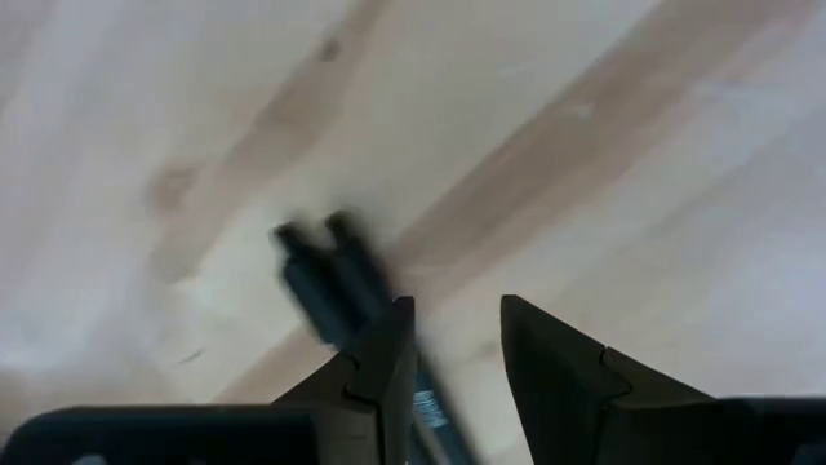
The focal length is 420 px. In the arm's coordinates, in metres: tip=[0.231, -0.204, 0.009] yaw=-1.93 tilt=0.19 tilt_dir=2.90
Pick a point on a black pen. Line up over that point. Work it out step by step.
Black pen: pixel (358, 275)
Where the gripper would land: (448, 270)
Gap right in the picture ≈ -0.026 m
Gap up in the picture ≈ 0.004 m
Picture right, in the arm's axes = (cos(yaw), sin(yaw)) = (cos(-1.93), sin(-1.93)) = (-0.352, -0.936)
Picture up, in the arm's axes = (-sin(yaw), cos(yaw)) = (0.936, -0.352)
Move = gap right × picture right + gap up × picture up = -0.026 × (-0.352, -0.936) + 0.004 × (0.936, -0.352) = (0.013, 0.023) m
Goal = tip + move = (0.231, -0.204) + (0.013, 0.023) = (0.244, -0.181) m
Distance to move = √(0.013² + 0.023²) = 0.026 m
Lined up before the move (within 0.02 m)? 0.026 ≥ 0.02, so no
